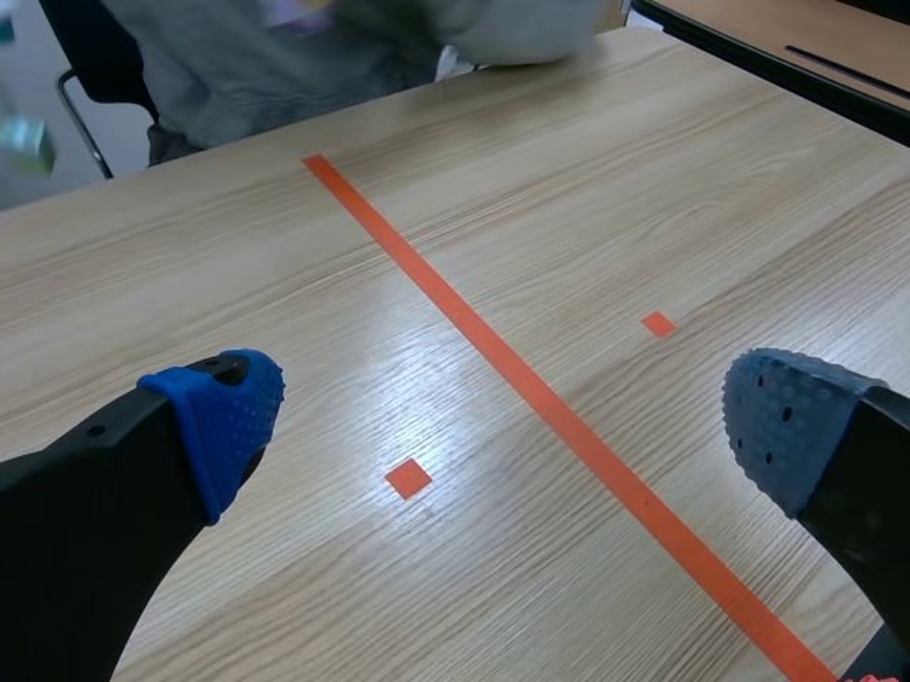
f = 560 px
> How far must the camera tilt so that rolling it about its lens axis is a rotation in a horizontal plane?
38 degrees
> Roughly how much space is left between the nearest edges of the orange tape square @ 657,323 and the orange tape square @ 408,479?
18.5 cm
